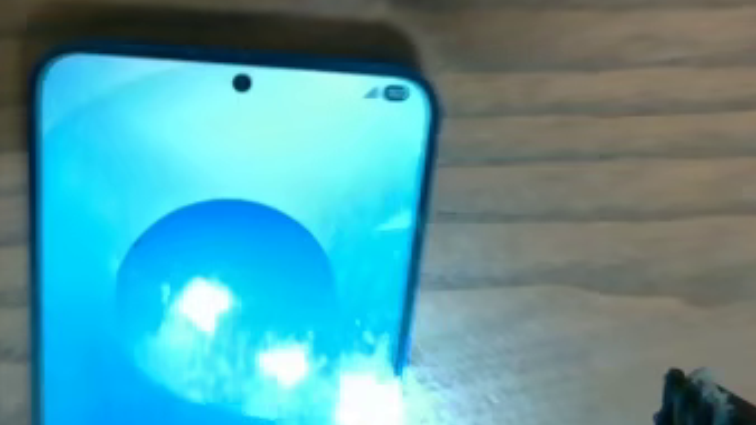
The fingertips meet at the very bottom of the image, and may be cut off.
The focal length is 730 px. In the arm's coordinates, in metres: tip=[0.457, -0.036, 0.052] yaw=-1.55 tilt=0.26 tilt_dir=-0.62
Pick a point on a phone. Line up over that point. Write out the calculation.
Phone: pixel (231, 164)
Where the gripper would land: (274, 272)
Gap right in the picture: about -0.008 m
Gap up in the picture: about 0.022 m
Picture right, in the arm's axes = (cos(yaw), sin(yaw)) = (cos(-1.55), sin(-1.55)) = (0.021, -1.000)
Picture up, in the arm's axes = (-sin(yaw), cos(yaw)) = (1.000, 0.021)
Move = gap right * picture right + gap up * picture up = -0.008 * (0.021, -1.000) + 0.022 * (1.000, 0.021) = (0.022, 0.008) m
Goal = tip + move = (0.457, -0.036) + (0.022, 0.008) = (0.479, -0.028) m
Length of the move = sqrt(0.022^2 + 0.008^2) = 0.023 m
Lined up before moving (within 0.02 m)? 0.023 >= 0.02, so no
